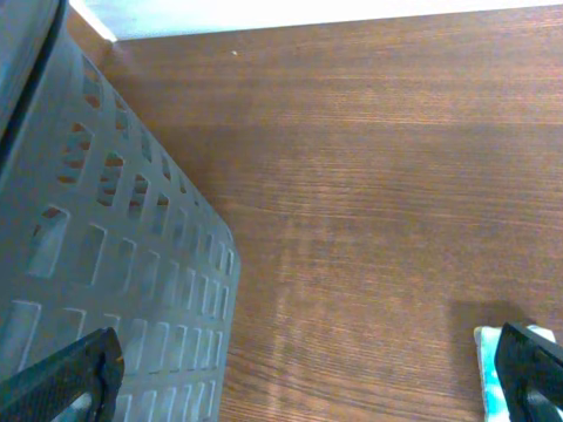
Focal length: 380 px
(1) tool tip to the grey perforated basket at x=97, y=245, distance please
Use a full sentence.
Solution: Right now, the grey perforated basket at x=97, y=245 is 11.7 centimeters from the gripper tips.
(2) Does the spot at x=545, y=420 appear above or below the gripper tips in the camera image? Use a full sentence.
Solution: In the camera image, the spot at x=545, y=420 is below the gripper tips.
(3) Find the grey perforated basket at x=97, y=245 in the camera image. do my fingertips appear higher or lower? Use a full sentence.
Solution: In the camera image, the fingertips appear lower than the grey perforated basket at x=97, y=245.
